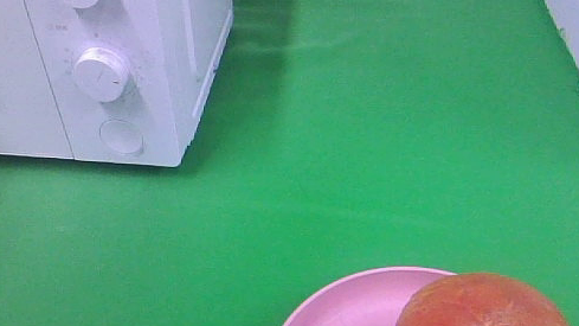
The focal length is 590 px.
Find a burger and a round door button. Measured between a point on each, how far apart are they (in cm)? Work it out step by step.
Burger: pixel (467, 324), depth ≈ 32.1 cm
Round door button: pixel (101, 76), depth ≈ 44.6 cm
Offset across the image ≈ 29.7 cm
Depth offset = 44.6 − 32.1 = 12.5 cm
Distance = √(offset across the image² + depth offset²) = √(29.7² + 12.5²) = 32.2 cm
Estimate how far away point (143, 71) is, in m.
0.460
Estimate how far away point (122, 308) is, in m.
0.432
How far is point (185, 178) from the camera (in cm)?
53.9
